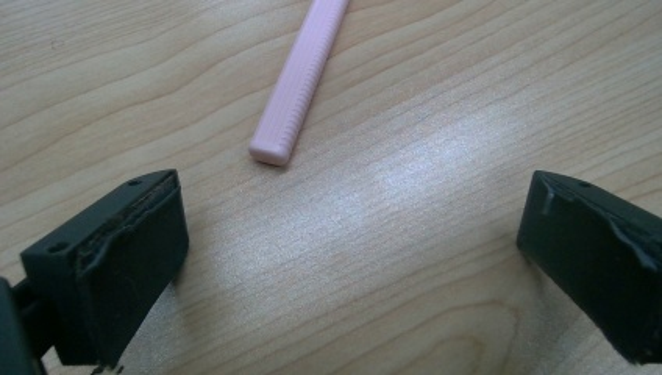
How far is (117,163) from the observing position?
10.7 cm

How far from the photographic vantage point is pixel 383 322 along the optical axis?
0.090m

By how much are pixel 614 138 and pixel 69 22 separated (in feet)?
0.664

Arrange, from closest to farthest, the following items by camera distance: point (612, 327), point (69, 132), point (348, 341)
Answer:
1. point (612, 327)
2. point (348, 341)
3. point (69, 132)

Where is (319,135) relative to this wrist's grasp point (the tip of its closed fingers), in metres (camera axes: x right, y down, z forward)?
(-0.014, -0.019, 0.000)

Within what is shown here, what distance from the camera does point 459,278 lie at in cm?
9.5

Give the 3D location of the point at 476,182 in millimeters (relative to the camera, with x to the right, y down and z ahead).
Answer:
(46, -2, 107)

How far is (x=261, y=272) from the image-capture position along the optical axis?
95 mm

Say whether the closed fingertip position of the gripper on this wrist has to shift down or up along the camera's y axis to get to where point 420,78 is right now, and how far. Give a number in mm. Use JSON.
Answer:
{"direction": "up", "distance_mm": 41}

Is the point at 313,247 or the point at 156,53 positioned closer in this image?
the point at 313,247

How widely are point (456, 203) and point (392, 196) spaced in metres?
0.020

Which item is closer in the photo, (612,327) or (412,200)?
(612,327)

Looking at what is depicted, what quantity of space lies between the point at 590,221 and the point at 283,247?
72 mm

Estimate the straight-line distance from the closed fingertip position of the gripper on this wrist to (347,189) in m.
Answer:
0.009

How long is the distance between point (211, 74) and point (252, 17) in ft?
0.099

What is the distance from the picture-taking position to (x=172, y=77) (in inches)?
4.71

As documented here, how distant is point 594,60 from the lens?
0.127 meters

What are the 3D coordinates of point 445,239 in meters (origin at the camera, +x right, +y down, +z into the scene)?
(0.034, 0.015, 0.099)

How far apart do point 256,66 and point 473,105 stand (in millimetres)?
78

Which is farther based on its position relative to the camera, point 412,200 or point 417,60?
point 417,60

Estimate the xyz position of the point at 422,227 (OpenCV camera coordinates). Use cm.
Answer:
(2.7, 1.2, 10.1)

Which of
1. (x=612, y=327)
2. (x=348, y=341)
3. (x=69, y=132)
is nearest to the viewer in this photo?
(x=612, y=327)

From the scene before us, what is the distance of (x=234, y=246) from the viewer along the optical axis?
0.097 meters

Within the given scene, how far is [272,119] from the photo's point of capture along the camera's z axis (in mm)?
105

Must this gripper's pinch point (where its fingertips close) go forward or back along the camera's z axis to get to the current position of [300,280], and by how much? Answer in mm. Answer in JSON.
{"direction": "back", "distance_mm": 17}

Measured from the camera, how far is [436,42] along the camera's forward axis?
12.8 centimetres

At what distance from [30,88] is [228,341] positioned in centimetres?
11.2
